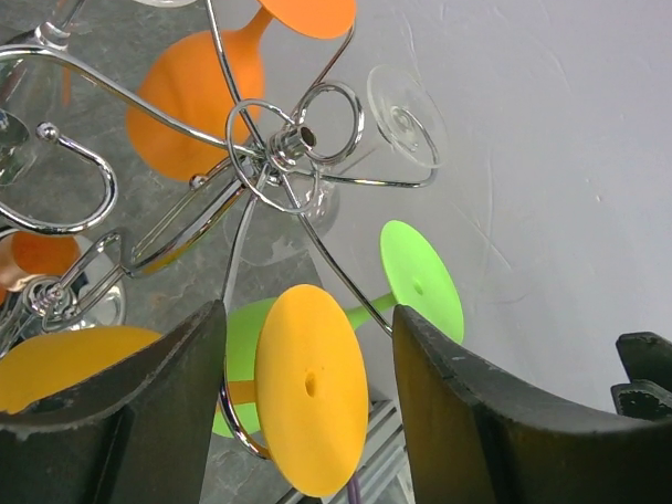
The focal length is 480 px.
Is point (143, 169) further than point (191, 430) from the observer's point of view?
Yes

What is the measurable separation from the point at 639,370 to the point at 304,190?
0.164m

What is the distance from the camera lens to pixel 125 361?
97 mm

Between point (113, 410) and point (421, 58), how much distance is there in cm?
58.8

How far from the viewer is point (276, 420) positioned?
159 millimetres

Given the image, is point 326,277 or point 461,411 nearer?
point 461,411

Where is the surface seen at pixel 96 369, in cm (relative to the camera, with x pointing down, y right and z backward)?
(5.3, -10.7, -20.8)

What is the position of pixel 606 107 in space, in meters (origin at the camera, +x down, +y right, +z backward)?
(-0.144, 0.270, -0.488)

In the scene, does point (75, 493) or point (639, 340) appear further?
point (639, 340)

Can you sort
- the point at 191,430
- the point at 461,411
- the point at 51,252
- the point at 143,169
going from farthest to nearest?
the point at 143,169 → the point at 51,252 → the point at 191,430 → the point at 461,411

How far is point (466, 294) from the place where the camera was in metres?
0.618

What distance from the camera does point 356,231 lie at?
691mm

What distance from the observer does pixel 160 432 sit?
3.31 inches

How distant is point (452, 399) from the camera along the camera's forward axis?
86 mm

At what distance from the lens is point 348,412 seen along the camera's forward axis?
0.619 feet

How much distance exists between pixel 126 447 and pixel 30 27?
1.845 ft

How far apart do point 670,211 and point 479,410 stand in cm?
50.8

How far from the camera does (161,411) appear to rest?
8.5 cm

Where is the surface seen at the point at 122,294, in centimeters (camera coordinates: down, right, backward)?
(4.2, -21.0, -45.9)

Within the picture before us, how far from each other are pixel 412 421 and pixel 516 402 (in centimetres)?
4.7

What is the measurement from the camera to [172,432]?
0.299 ft

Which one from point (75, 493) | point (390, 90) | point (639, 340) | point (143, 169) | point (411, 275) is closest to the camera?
point (75, 493)

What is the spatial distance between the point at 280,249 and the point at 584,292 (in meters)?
0.374
